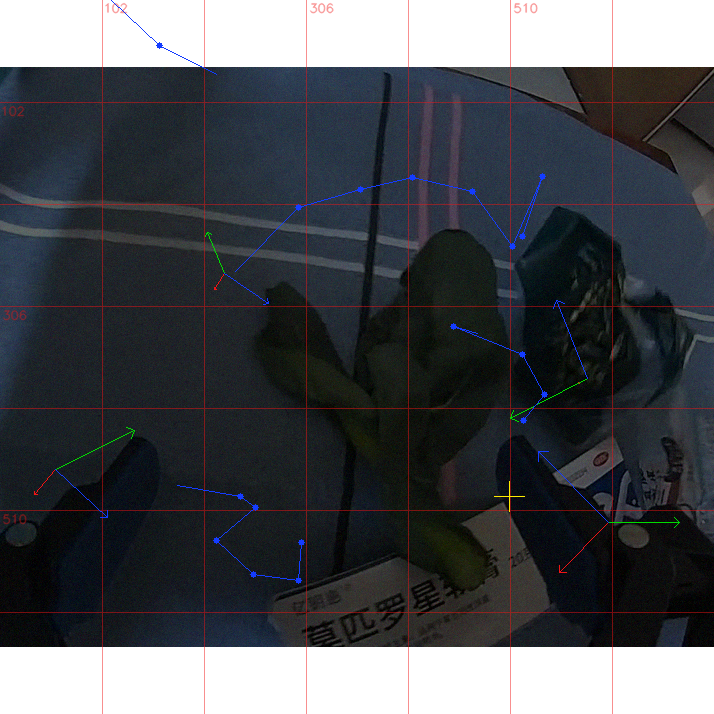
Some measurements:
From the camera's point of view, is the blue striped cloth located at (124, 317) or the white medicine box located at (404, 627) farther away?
The blue striped cloth

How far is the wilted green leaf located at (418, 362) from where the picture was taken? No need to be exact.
12 cm

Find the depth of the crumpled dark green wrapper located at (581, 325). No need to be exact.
14 cm

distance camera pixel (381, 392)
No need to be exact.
12 cm

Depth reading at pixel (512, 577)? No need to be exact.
12 cm

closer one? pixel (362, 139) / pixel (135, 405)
Pixel (135, 405)

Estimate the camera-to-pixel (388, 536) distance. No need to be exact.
14 cm

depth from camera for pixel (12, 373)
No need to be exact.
12 cm

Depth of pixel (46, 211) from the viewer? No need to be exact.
13 cm

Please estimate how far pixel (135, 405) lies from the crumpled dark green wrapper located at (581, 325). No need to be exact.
14 cm

